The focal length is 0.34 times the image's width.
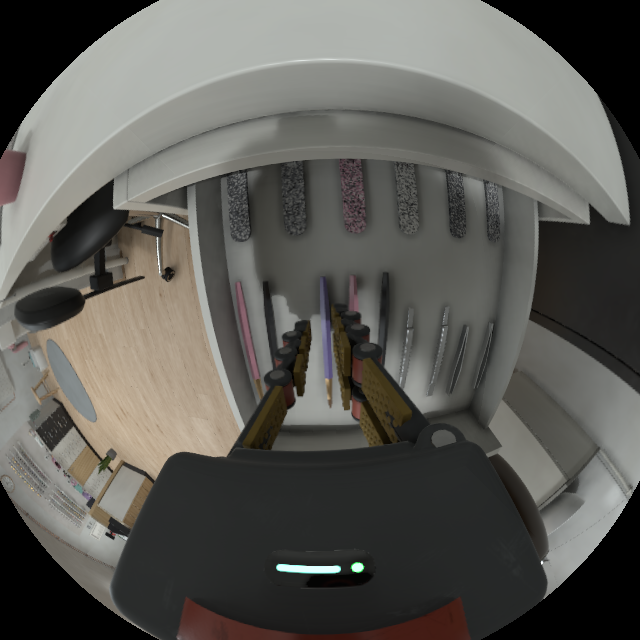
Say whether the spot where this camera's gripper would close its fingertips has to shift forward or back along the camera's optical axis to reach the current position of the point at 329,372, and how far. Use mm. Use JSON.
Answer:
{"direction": "forward", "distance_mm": 59}

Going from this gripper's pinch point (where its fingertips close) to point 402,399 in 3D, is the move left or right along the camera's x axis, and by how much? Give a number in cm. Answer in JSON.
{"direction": "right", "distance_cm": 2.7}

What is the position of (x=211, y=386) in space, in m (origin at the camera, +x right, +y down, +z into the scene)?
(-0.613, 0.376, 1.074)

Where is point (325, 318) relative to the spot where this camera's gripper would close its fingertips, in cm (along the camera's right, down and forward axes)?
(0.4, -1.6, 3.7)

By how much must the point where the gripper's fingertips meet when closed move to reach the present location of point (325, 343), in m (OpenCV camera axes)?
(0.004, 0.009, 0.047)

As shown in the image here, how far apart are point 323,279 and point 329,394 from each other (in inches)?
5.17

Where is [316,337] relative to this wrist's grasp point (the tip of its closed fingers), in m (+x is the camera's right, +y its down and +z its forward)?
(-0.005, 0.003, 0.054)

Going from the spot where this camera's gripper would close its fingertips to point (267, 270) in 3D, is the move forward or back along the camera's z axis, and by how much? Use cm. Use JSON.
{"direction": "forward", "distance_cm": 3.0}

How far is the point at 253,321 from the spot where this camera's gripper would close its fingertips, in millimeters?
86

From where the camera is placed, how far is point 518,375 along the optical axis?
816mm

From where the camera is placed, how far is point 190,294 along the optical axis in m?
0.891

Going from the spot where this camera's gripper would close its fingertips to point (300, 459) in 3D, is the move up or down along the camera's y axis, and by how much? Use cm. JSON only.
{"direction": "down", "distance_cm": 2.2}

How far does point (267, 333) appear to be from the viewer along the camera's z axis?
21.3cm

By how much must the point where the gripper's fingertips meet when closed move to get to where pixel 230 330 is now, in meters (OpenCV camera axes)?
(-0.090, -0.004, 0.032)

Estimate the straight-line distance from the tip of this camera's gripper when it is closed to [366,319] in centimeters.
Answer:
6.7

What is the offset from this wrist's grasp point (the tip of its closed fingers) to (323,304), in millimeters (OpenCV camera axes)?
(2, -29, 33)

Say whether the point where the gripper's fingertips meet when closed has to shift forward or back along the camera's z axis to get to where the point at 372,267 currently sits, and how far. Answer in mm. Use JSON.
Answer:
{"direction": "forward", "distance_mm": 29}

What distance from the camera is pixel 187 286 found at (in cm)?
87.7
